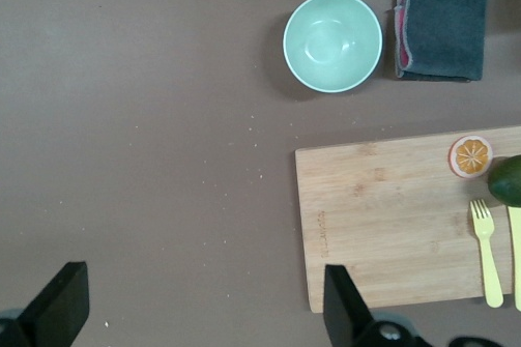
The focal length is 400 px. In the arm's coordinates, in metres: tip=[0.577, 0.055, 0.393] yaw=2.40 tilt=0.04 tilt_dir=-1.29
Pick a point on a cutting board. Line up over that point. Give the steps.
Cutting board: pixel (384, 204)
Spot straight below the gripper: (237, 144)
Error right in the picture ≈ 0.202 m
Error up in the picture ≈ -0.082 m
Picture right, in the arm's axes = (cos(yaw), sin(yaw)) = (cos(2.40), sin(2.40)) = (-0.737, 0.675)
Picture up, in the arm's axes = (-sin(yaw), cos(yaw)) = (-0.675, -0.737)
Move = error right × picture right + error up × picture up = 0.202 × (-0.737, 0.675) + (-0.082) × (-0.675, -0.737) = (-0.094, 0.197) m
Goal = tip + move = (0.577, 0.055) + (-0.094, 0.197) = (0.483, 0.252) m
Distance to move = √((-0.094)² + 0.197²) = 0.218 m
Lined up before the move (within 0.02 m)? 0.218 ≥ 0.02, so no
